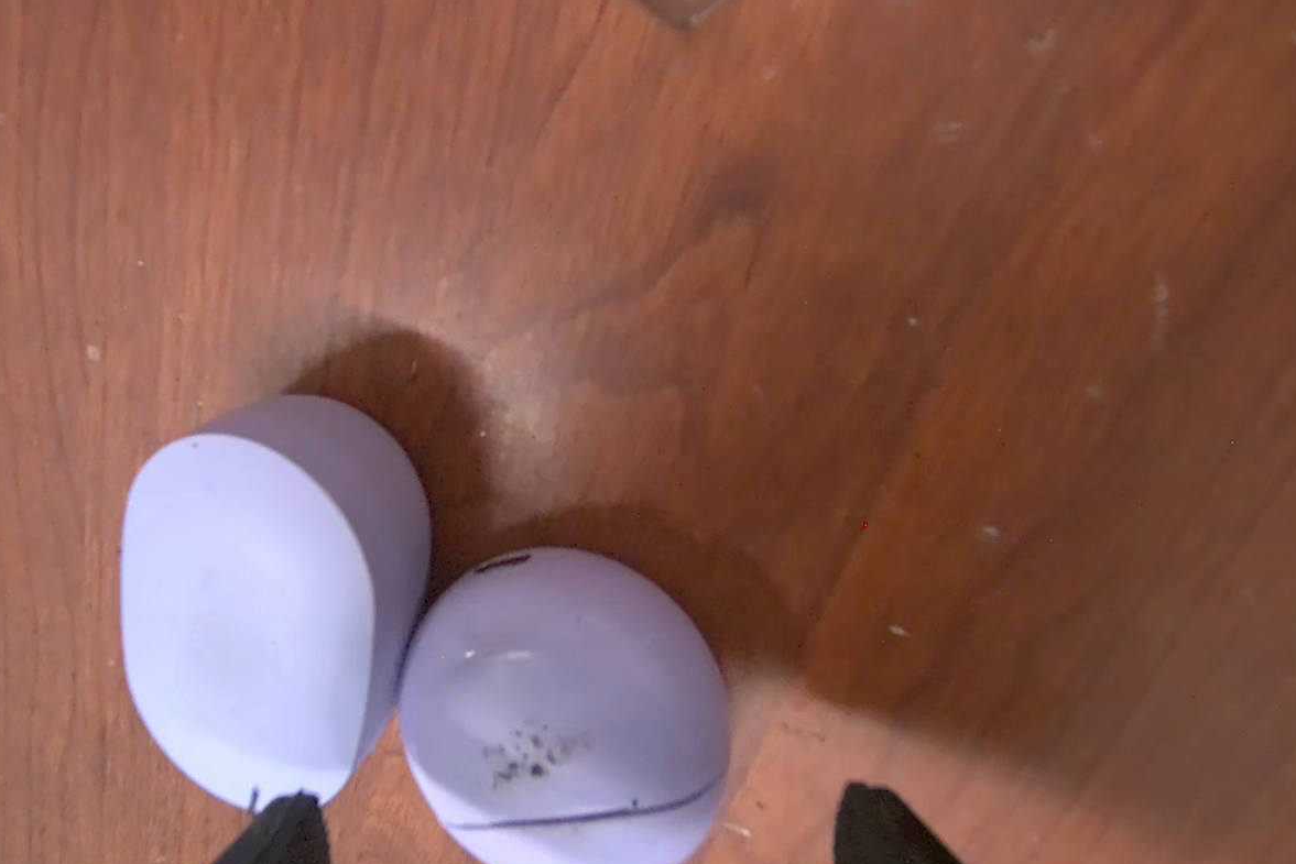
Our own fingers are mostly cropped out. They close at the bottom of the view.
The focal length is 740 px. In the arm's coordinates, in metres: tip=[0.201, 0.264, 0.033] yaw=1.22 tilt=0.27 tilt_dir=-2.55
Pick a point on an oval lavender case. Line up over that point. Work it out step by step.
Oval lavender case: at (262, 615)
Spot straight below the gripper: (595, 833)
Offset right in the image ≈ -0.046 m
Offset up in the image ≈ 0.024 m
Image right, in the arm's axes = (cos(yaw), sin(yaw)) = (cos(1.22), sin(1.22)) = (0.344, 0.939)
Image up, in the arm's axes = (-sin(yaw), cos(yaw)) = (-0.939, 0.344)
Move = offset right × image right + offset up × image up = -0.046 × (0.344, 0.939) + 0.024 × (-0.939, 0.344) = (-0.038, -0.035) m
Target = tip + move = (0.201, 0.264) + (-0.038, -0.035) = (0.163, 0.229) m
Length of the move = √((-0.038)² + (-0.035)²) = 0.052 m
Lined up before moving (within 0.02 m)? 0.052 ≥ 0.02, so no
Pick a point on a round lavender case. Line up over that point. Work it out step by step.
Round lavender case: at (559, 718)
Spot straight below the gripper: (595, 833)
Offset right in the image ≈ -0.006 m
Offset up in the image ≈ 0.014 m
Image right, in the arm's axes = (cos(yaw), sin(yaw)) = (cos(1.22), sin(1.22)) = (0.344, 0.939)
Image up, in the arm's axes = (-sin(yaw), cos(yaw)) = (-0.939, 0.344)
Move = offset right × image right + offset up × image up = -0.006 × (0.344, 0.939) + 0.014 × (-0.939, 0.344) = (-0.015, -0.001) m
Target = tip + move = (0.201, 0.264) + (-0.015, -0.001) = (0.186, 0.263) m
Length of the move = √((-0.015)² + (-0.001)²) = 0.015 m
Lined up before moving (within 0.02 m)? 0.015 < 0.02, so yes
